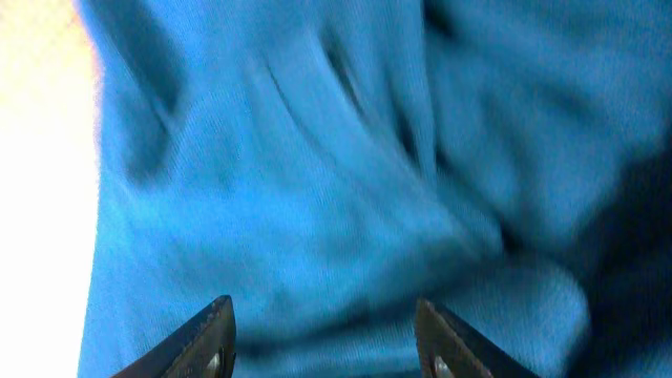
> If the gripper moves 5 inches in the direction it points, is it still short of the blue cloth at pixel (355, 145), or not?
no
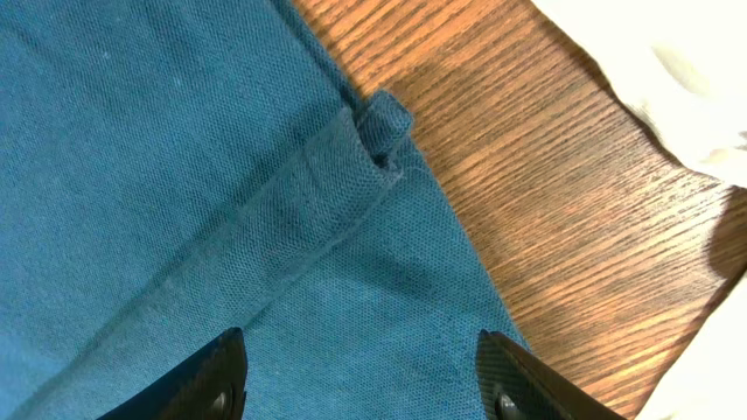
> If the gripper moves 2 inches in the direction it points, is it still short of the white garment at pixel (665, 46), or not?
no
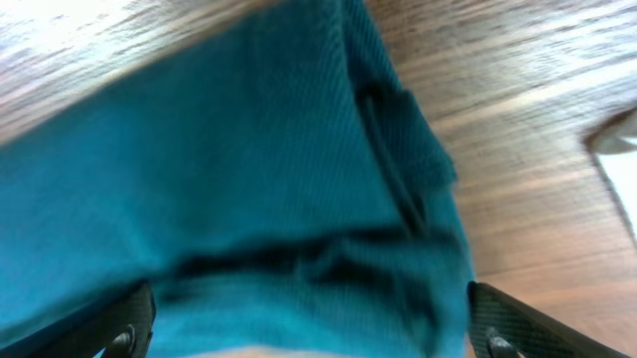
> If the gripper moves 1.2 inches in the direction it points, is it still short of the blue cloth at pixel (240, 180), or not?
no
